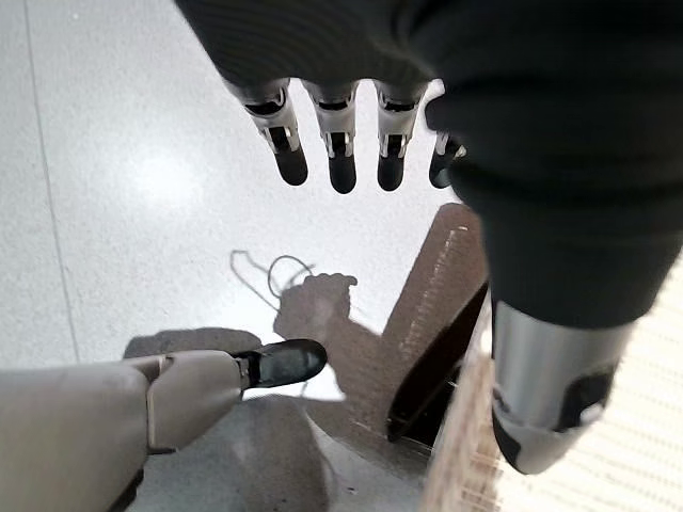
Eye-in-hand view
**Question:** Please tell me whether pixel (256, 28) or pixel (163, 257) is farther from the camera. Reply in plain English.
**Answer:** Pixel (163, 257) is further.

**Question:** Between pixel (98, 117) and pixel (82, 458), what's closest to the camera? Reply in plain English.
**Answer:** I'd say pixel (82, 458).

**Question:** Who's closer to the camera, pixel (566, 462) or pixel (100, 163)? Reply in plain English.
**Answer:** Pixel (566, 462) is closest.

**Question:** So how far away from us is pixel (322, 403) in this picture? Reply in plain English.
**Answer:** I'd say 53.8 centimeters.

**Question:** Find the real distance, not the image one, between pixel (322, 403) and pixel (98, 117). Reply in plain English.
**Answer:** approx 59.6 centimeters

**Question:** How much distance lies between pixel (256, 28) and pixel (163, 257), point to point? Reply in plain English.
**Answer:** ~54.2 centimeters

